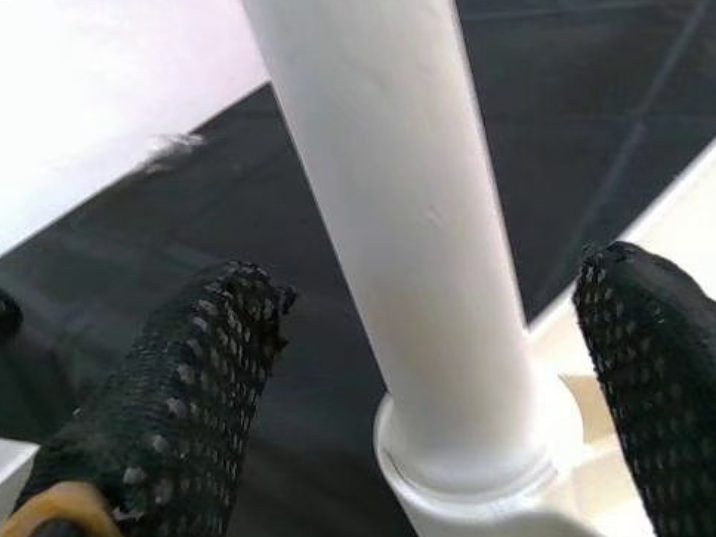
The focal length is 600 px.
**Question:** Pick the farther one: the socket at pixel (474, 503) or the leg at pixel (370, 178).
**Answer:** The socket

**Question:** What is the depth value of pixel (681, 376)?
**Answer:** 7cm

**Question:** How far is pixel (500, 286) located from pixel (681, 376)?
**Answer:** 7cm

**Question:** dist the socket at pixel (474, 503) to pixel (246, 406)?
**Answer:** 9cm

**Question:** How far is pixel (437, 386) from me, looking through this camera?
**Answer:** 14cm

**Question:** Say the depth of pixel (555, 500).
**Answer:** 14cm

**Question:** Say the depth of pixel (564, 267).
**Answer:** 25cm

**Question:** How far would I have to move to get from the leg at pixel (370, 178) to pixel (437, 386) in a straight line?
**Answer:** 5cm

